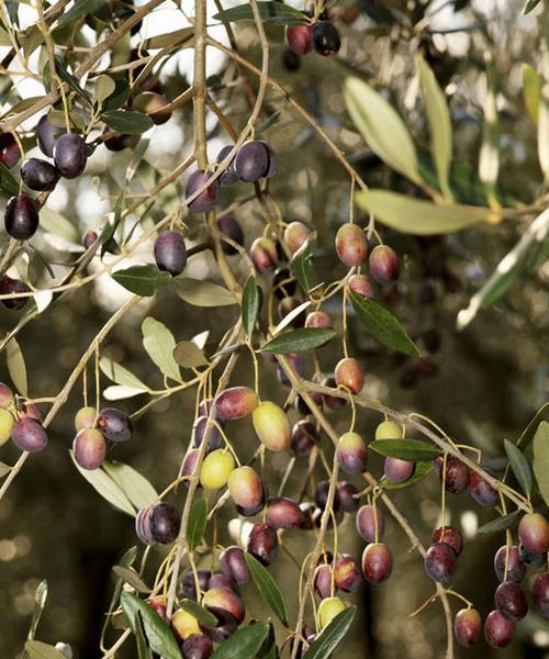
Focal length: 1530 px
Question: What's the span of the unripe olive @ (272, 426) along its longest direction? Give it in meters.
Answer: Around 0.023 m

Question: How long does the green leaf @ (437, 124) measure from end to end? Give it in meters.
Answer: Around 0.044 m

Question: Please check if the unripe olive @ (272, 426)'s width goes beyond 0.03 m. Yes or no?
Answer: No

Question: Test: the olive cluster @ (98, 434) width greater than 0.0097 m? Yes or no?
Answer: Yes

